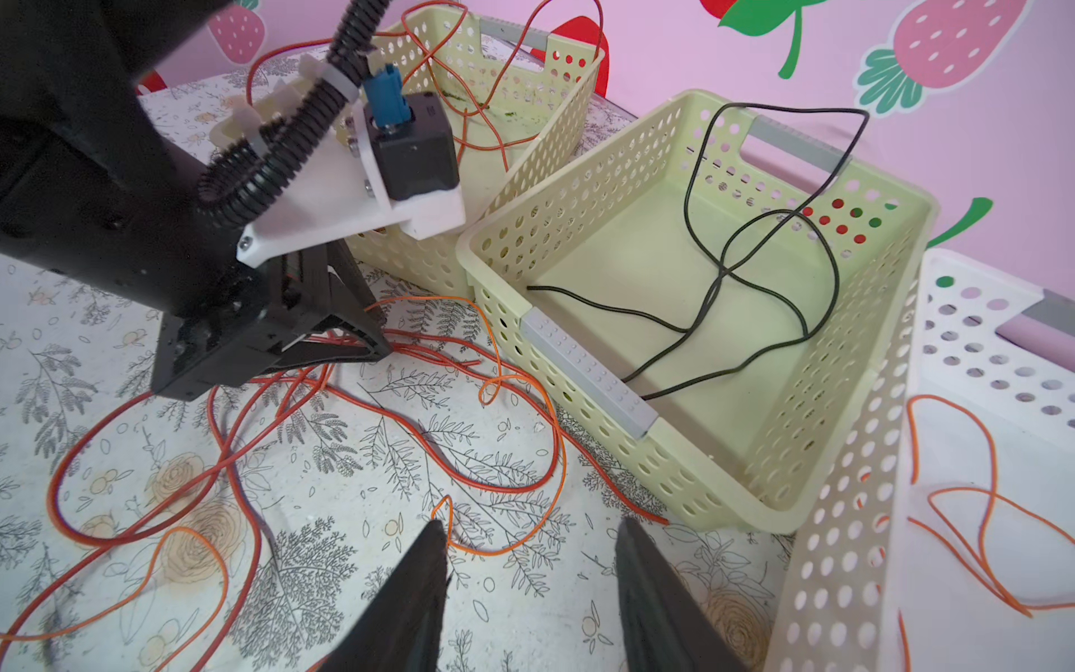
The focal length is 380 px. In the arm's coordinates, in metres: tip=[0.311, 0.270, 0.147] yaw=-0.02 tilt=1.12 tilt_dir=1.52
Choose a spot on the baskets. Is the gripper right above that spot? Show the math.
Baskets: pixel (586, 379)
Going straight down, the gripper lands at: (508, 590)
Offset right in the image ≈ 0.033 m
Offset up in the image ≈ 0.073 m
Image right, in the arm's axes = (cos(yaw), sin(yaw)) = (cos(-0.02), sin(-0.02)) = (1.000, -0.020)
Image up, in the arm's axes = (-sin(yaw), cos(yaw)) = (0.020, 1.000)
Move = offset right × image right + offset up × image up = 0.033 × (1.000, -0.020) + 0.073 × (0.020, 1.000) = (0.034, 0.072) m
New position = tip + move = (0.311, 0.270) + (0.034, 0.072) = (0.345, 0.342) m
Length of the move = √(0.034² + 0.072²) = 0.080 m
Lined up (within 0.02 m)? 0.080 ≥ 0.02, so no
